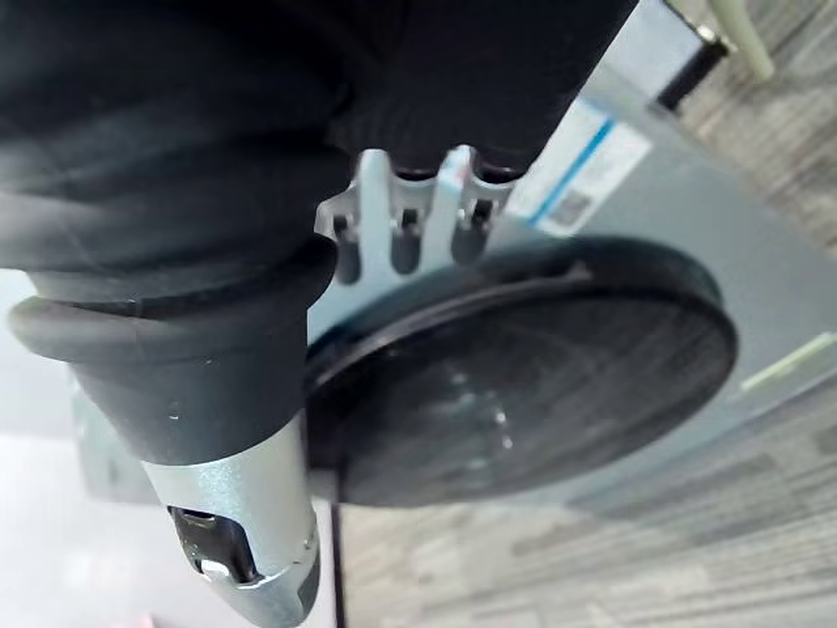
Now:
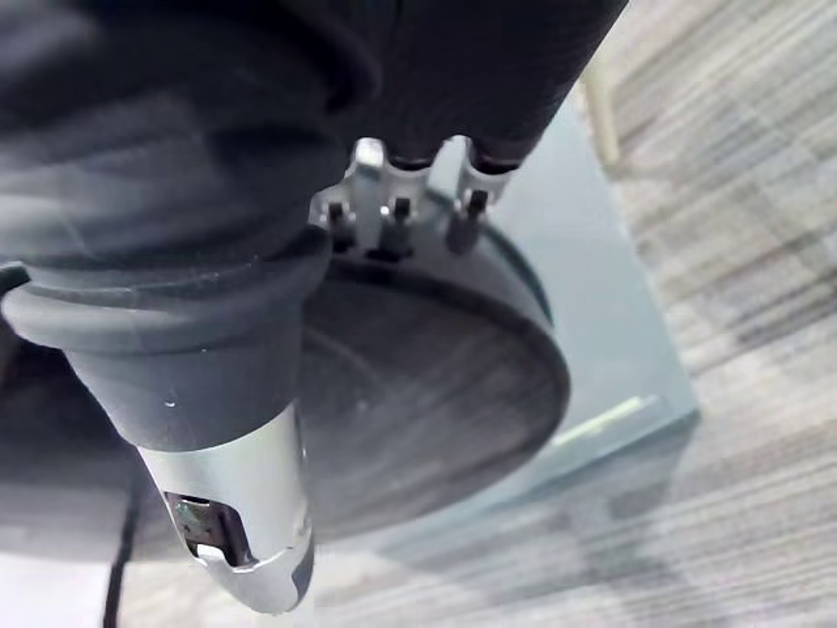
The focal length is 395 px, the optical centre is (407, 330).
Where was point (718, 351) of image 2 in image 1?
out of view
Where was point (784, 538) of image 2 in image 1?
out of view
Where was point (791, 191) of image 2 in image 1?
out of view
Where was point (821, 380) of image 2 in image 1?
out of view
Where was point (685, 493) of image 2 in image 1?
out of view
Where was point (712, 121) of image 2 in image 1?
out of view
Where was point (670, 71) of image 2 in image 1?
out of view
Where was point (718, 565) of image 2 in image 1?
out of view
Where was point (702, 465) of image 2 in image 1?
out of view
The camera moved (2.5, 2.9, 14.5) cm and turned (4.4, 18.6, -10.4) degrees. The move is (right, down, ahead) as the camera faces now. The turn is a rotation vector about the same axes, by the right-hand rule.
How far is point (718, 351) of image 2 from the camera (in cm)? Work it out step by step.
Match in image 1: out of view, so can't triangulate
Estimated depth ≈ 48.4 cm
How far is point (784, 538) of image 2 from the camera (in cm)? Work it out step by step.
Match in image 1: out of view, so can't triangulate
Estimated depth ≈ 39.3 cm
